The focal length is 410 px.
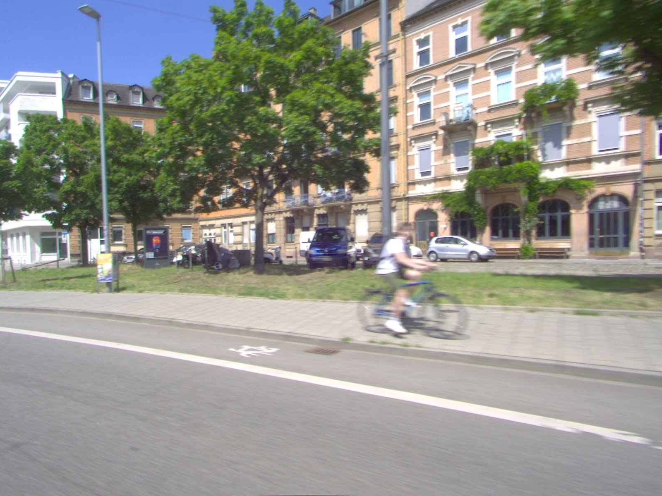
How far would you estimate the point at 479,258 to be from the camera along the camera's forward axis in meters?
22.9

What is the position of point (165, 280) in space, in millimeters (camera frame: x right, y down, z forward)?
(-6808, 1256, 16231)

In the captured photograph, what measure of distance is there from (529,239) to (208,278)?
1878 centimetres

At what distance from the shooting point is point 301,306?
31.2 ft

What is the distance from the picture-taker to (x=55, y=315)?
9.53 m

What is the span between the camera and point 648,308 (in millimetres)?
7530

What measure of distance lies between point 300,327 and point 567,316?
4.76 metres

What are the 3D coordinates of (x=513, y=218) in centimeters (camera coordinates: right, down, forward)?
(1109, -175, 2560)

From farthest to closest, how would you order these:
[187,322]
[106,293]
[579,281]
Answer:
[106,293] > [579,281] > [187,322]

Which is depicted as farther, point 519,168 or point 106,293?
point 519,168

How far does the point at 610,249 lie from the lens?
22.6 meters

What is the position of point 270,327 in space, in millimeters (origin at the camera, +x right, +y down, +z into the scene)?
(-1141, 1440, 7536)

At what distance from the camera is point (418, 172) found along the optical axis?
95.7 ft

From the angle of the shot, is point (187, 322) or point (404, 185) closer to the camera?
point (187, 322)

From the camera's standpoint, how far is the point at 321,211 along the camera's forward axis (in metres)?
34.7

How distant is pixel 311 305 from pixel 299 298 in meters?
0.93

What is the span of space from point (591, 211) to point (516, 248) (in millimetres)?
4210

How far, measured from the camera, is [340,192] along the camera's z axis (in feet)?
105

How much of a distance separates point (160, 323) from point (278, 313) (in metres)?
2.54

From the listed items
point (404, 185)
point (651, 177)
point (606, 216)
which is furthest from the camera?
point (404, 185)

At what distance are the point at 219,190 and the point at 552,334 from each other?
49.9ft

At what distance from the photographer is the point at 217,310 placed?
924 centimetres
